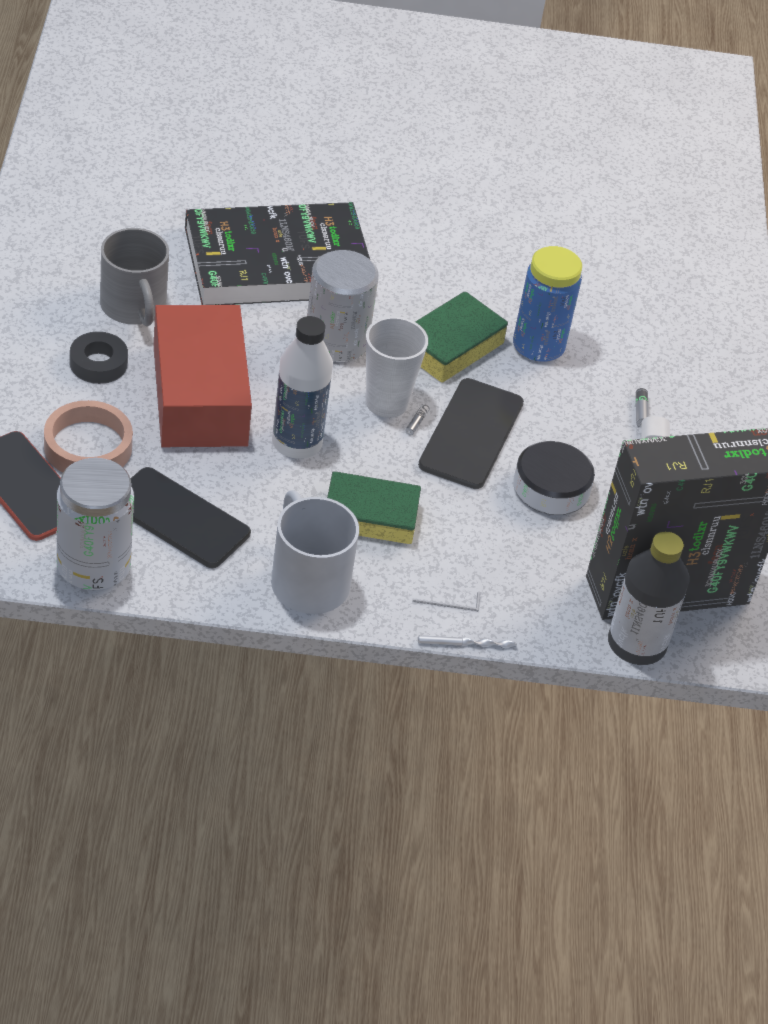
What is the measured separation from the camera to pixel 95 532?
2154 millimetres

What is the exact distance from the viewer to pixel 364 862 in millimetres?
2976

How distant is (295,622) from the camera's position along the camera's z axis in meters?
2.23

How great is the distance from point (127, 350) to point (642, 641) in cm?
66.7

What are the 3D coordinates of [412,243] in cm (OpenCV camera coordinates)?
(3.4, -32.4, 264.8)

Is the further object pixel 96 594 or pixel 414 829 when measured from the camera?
pixel 414 829

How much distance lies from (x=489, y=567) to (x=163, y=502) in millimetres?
349

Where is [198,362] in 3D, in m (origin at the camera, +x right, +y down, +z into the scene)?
(-0.201, -0.162, 2.375)

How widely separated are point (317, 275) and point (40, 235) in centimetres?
37.2

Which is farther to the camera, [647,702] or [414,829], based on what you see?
[647,702]

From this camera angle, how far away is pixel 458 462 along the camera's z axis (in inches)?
94.28

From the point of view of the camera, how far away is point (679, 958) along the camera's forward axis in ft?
9.61

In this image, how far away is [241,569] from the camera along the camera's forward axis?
89.22 inches

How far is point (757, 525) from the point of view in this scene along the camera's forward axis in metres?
2.21

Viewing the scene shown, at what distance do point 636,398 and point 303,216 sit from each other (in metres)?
0.46

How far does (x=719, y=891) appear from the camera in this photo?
118.48 inches

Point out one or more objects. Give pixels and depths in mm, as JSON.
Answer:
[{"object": "phone", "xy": [185, 519], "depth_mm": 2293}, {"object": "can", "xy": [344, 301], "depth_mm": 2420}]

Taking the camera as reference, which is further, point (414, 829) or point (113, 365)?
point (414, 829)
